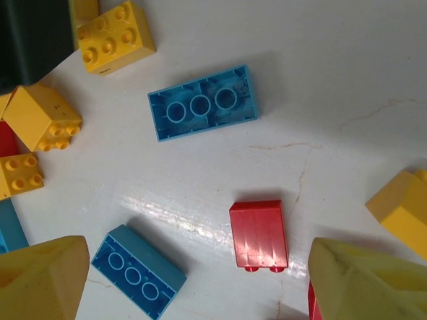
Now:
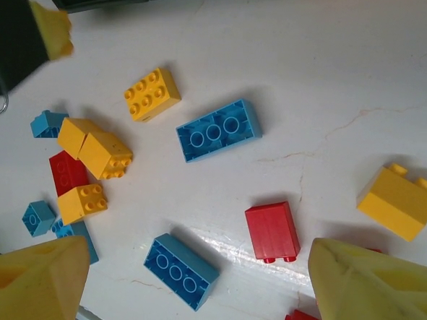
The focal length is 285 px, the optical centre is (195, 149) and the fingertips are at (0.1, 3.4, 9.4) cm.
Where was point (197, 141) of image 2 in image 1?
[175, 115]
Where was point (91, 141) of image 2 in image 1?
[23, 98]
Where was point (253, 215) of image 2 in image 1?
[241, 215]
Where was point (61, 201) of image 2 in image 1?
out of view
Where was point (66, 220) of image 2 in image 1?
out of view
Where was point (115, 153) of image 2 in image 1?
[58, 118]
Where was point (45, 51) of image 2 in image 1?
out of view
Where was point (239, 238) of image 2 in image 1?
[215, 237]
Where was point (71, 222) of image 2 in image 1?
out of view
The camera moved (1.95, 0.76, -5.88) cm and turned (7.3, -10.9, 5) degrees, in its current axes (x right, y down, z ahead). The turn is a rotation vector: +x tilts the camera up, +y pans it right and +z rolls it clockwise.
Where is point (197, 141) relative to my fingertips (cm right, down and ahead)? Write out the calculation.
Same point in image 1: (175, 115)
Lens distortion: small
Without the rotation = (175, 115) rotated by (-7.3, 10.9, -5) degrees = (228, 151)
Parallax in x = 228 − 197 = 31 px
Pixels from centre = 228 − 195 = 33 px
Depth = (focal length × move right − pixels from centre × move ahead) / parallax = (285 × 1.95 − 33 × (-5.88)) / 31 = (555.75 − (-194.04)) / 31 = 749.79 / 31 = 24.2 cm
Right of the camera = (x − centre x) × depth / focal length = (197 − 195) × 24.2 / 285 = 0.2 cm
Down from the camera = (y − centre y) × depth / focal length = (141 − 149) × 24.2 / 285 = -0.7 cm
Offset = (right, down, depth) − fingertips = (0.2, -0.7, 24.2) − (0.1, 3.4, 9.4) = (0.1, -4.1, 14.8) cm
Would closing now pinch that exact spot? no
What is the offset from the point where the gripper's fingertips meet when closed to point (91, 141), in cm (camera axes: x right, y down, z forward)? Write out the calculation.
Same point in image 1: (23, 98)
Lens distortion: small
Without the rotation = (23, 98) rotated by (-7.3, 10.9, -5) degrees = (90, 149)
Parallax in y = 149 − 141 = 8 px, too small to triangulate
Depth by eye ≈ 28.5 cm
Right of the camera = (x − centre x) × depth / focal length = (91 − 195) × 28.5 / 285 = -10.4 cm
Down from the camera = (y − centre y) × depth / focal length = (141 − 149) × 28.5 / 285 = -0.8 cm
Offset = (right, down, depth) − fingertips = (-10.4, -0.8, 28.5) − (0.1, 3.4, 9.4) = (-10.5, -4.2, 19.1) cm
Would closing now pinch that exact spot? no
